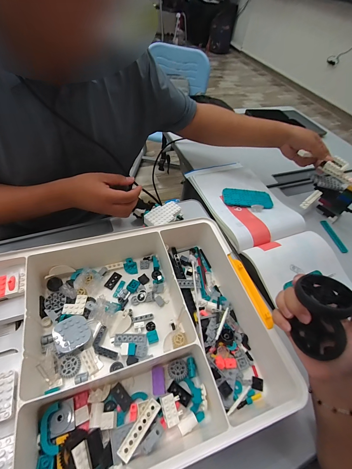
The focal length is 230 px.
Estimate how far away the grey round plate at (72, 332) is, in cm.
33.0
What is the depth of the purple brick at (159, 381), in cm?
31.4
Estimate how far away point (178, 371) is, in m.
0.319
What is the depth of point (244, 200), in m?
0.573
